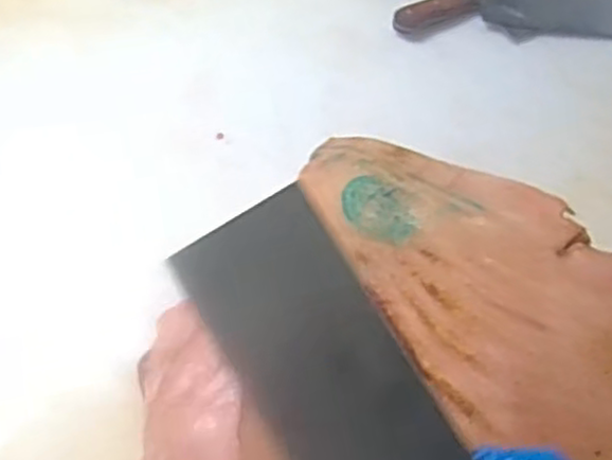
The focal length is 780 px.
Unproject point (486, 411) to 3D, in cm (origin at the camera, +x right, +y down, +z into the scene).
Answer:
(11.2, 11.1, 49.8)

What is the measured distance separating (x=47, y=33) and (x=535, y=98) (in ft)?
1.914

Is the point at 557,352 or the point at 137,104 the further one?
the point at 137,104

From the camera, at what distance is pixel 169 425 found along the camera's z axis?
1.723 feet

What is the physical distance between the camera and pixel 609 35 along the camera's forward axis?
0.934m

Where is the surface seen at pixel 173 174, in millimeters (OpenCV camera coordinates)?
(-132, -56, 775)

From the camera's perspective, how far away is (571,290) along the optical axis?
1.736 feet

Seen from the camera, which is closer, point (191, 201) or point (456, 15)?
point (191, 201)

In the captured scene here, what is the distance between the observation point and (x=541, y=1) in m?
0.968

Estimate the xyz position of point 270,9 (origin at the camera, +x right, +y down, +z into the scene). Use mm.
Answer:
(-45, -278, 953)

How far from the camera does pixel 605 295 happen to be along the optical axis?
0.522m

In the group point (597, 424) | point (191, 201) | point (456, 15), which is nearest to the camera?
point (597, 424)

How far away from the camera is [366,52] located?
0.906 m

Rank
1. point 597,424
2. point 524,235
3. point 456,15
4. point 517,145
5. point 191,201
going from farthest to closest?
point 456,15 > point 517,145 > point 191,201 > point 524,235 > point 597,424

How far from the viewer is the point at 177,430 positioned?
52.1 cm

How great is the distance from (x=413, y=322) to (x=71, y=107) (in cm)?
48.8

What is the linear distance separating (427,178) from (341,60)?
291 mm

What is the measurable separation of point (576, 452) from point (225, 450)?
0.212 metres

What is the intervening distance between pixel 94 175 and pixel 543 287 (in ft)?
1.489

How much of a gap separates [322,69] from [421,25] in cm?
13.9

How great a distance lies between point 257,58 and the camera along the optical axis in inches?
35.50

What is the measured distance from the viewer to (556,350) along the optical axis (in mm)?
500
